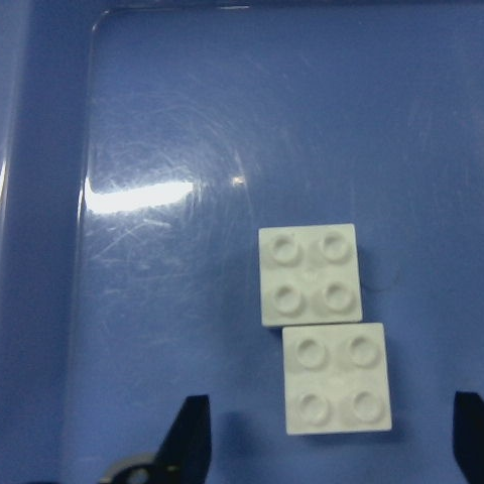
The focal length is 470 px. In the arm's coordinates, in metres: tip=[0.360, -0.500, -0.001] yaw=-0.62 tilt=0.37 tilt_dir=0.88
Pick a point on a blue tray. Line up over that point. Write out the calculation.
Blue tray: at (153, 133)
Going straight down, the gripper lands at: (331, 414)
Error right in the image: about -0.066 m
Error up in the image: about 0.104 m
Image right, in the arm's axes = (cos(yaw), sin(yaw)) = (cos(-0.62), sin(-0.62)) = (0.814, -0.581)
Image up, in the arm's axes = (-sin(yaw), cos(yaw)) = (0.581, 0.814)
Move = error right * image right + error up * image up = -0.066 * (0.814, -0.581) + 0.104 * (0.581, 0.814) = (0.007, 0.123) m
New position = tip + move = (0.360, -0.500) + (0.007, 0.123) = (0.367, -0.377) m
Length of the move = sqrt(0.007^2 + 0.123^2) = 0.123 m
Lined up before moving (within 0.02 m)? 0.123 >= 0.02, so no
